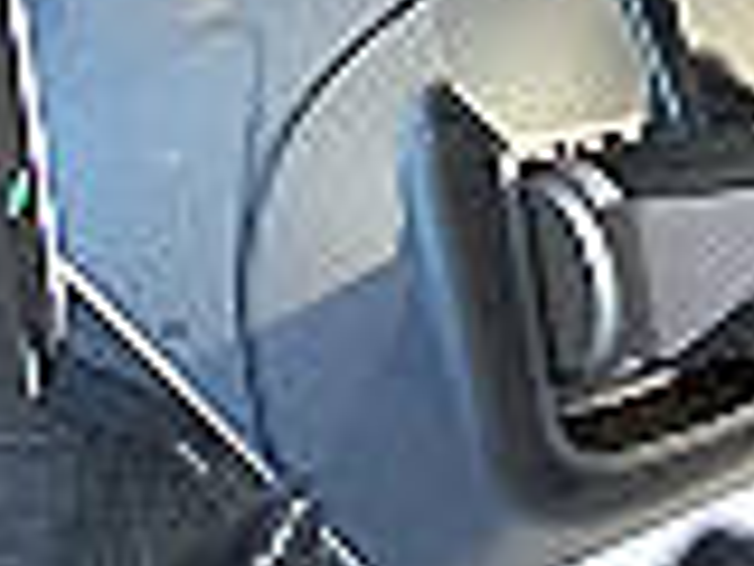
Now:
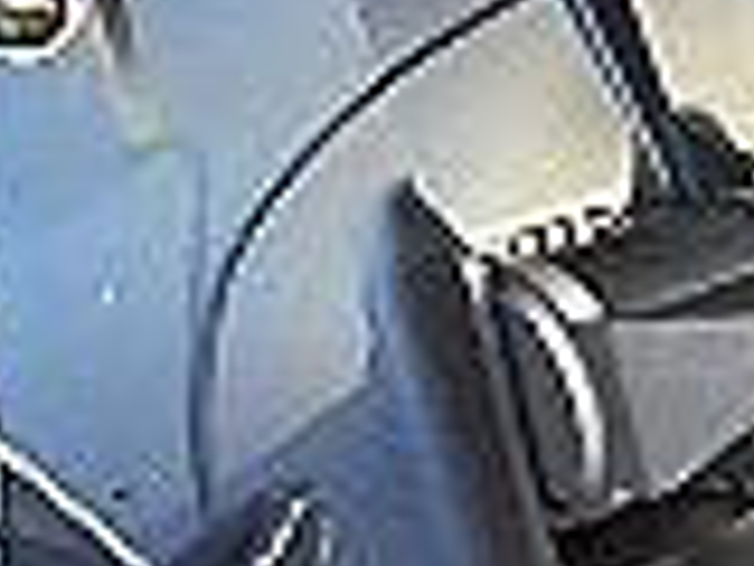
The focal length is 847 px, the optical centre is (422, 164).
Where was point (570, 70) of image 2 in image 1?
[591, 0]
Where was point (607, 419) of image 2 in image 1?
[625, 293]
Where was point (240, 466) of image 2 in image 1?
[281, 317]
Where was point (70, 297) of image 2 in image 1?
[138, 149]
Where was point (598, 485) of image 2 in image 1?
[608, 354]
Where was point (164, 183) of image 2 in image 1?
[228, 57]
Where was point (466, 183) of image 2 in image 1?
[495, 93]
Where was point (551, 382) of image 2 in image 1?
[571, 255]
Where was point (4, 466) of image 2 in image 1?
[69, 286]
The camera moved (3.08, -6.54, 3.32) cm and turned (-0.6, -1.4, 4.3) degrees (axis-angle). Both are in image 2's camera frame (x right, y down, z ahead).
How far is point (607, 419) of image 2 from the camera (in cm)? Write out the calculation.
Same point in image 1: (625, 293)
Lens distortion: small
With the camera's turn undone = (625, 293) rotated by (0.6, 1.4, -4.3) degrees = (656, 268)
Disparity in y = 268 - 419 = -151 px
Pixels from centre = 268 - 164 = 104 px
Depth = (focal length × move down - pixels from centre × move ahead) / disparity = (847 × (-6.54) - 104 × 3.32) / (-151) = (-5539.38 - 345.28) / (-151) = -5884.66 / (-151) = 39.0 cm
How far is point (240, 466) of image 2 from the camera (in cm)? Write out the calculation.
Same point in image 1: (281, 317)
Lens distortion: small
With the camera's turn undone = (281, 317) rotated by (0.6, 1.4, -4.3) degrees = (314, 317)
Disparity in y = 317 - 466 = -149 px
Pixels from centre = 317 - 164 = 153 px
Depth = (focal length × move down - pixels from centre × move ahead) / disparity = (847 × (-6.54) - 153 × 3.32) / (-149) = (-5539.38 - 507.96) / (-149) = -6047.34 / (-149) = 40.6 cm
